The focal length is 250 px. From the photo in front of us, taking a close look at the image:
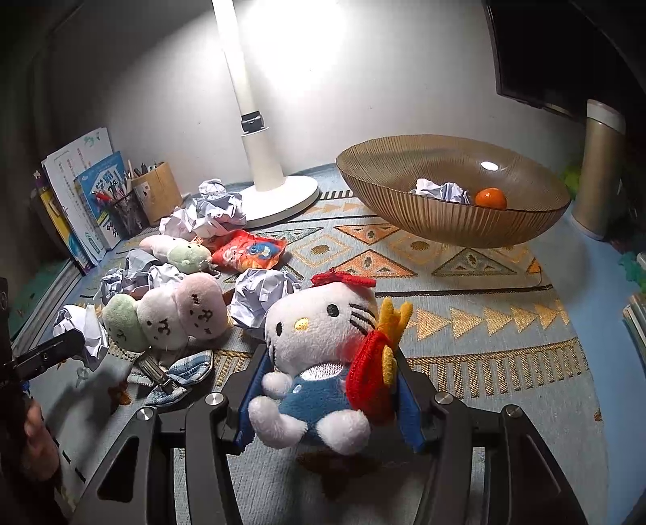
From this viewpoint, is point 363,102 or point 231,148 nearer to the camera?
point 363,102

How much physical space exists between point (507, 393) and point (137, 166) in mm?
750

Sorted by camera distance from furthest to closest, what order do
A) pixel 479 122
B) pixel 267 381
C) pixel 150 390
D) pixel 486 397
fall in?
pixel 479 122
pixel 150 390
pixel 486 397
pixel 267 381

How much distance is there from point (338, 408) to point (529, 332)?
0.158 m

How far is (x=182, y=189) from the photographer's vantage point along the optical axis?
47.4 centimetres

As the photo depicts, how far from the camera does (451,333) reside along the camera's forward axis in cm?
15.6

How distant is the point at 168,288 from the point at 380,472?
187 millimetres

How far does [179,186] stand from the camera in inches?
18.51

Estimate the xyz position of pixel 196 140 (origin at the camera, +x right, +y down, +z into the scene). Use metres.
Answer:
(-0.264, -0.296, 0.392)

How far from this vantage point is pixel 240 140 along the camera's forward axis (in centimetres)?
39.0

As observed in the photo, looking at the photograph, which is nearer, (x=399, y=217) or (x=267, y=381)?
(x=267, y=381)

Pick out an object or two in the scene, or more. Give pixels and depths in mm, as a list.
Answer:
- cat plush (319, 355): 95 mm
- bowl (452, 226): 160 mm

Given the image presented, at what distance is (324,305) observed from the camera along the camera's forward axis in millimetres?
104

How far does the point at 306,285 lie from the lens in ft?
0.713

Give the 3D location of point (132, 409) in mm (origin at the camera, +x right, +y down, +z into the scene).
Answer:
(-163, 103, 143)

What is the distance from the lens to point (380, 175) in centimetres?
30.8

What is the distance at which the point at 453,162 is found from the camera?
0.303 m

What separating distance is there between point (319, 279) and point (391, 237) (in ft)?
0.506
